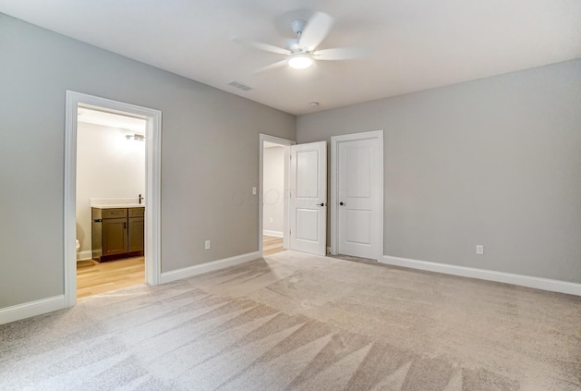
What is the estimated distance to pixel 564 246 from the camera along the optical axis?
327cm

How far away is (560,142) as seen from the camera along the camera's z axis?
3281 mm

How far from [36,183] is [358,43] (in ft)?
10.9

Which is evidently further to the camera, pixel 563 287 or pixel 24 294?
pixel 563 287

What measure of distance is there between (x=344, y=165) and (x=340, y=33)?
2668 mm

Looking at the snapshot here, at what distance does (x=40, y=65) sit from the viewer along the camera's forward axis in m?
2.61

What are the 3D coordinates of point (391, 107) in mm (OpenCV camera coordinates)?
(1592, -1387, 4520)

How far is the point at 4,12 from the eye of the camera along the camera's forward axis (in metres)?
2.40

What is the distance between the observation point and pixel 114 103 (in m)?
3.07

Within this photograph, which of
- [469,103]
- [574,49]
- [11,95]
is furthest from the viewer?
[469,103]

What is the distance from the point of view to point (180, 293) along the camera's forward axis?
3.16 metres

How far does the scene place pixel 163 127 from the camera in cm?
351

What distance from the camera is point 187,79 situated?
3751 millimetres

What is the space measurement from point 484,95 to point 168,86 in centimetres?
404

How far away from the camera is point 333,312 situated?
8.88 ft

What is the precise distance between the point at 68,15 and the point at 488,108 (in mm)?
4638

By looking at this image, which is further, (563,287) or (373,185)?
(373,185)

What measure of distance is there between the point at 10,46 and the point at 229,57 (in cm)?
190

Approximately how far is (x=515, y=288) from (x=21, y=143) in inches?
211

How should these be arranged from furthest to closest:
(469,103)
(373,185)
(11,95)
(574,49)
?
(373,185), (469,103), (574,49), (11,95)

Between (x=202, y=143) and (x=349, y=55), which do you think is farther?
(x=202, y=143)

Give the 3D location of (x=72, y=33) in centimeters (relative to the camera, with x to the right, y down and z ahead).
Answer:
(-207, -153, 270)

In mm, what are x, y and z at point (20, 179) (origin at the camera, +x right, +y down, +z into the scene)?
(-2388, -139, 2512)
